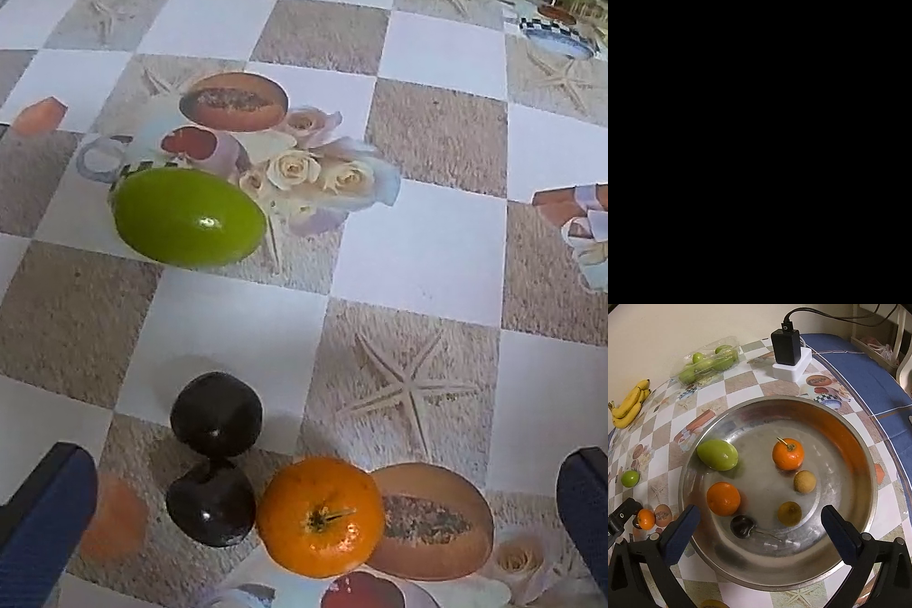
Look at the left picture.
The green mango seen at (x=189, y=216) is roughly 3.7 centimeters across.
From the lens, the green mango seen at (x=189, y=216) is about 19.3 centimeters away.
